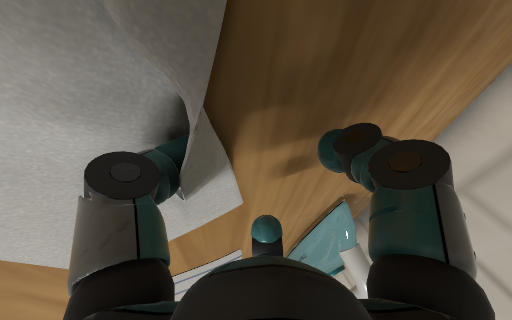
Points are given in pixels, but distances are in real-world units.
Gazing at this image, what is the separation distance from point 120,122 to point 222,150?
5.0 centimetres

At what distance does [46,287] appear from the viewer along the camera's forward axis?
0.166 metres

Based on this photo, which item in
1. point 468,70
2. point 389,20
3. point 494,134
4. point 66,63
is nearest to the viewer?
point 66,63

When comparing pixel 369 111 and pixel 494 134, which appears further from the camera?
pixel 494 134

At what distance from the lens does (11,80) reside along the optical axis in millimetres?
67

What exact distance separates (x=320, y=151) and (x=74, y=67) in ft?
0.344

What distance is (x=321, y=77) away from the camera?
0.420ft

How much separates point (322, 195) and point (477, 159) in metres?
0.225

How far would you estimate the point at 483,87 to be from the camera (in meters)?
0.251

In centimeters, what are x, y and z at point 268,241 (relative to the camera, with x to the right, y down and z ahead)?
(0.9, 5.6, 13.8)

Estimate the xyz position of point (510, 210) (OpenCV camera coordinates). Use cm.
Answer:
(33.8, 6.7, 27.0)

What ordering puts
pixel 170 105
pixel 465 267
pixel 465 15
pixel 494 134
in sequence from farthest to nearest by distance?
pixel 494 134
pixel 465 15
pixel 170 105
pixel 465 267

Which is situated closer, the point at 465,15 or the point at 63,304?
the point at 465,15

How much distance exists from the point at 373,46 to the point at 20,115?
177mm

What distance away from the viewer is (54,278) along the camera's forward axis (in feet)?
0.531

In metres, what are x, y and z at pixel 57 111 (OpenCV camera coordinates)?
(-0.075, -0.018, 0.077)

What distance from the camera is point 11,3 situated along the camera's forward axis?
55mm

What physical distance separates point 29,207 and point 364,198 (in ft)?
1.478

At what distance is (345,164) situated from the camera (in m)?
0.094

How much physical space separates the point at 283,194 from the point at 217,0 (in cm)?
19.6

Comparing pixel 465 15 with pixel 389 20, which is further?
pixel 465 15

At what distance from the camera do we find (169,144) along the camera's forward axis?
0.095 meters

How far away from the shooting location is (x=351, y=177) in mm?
99
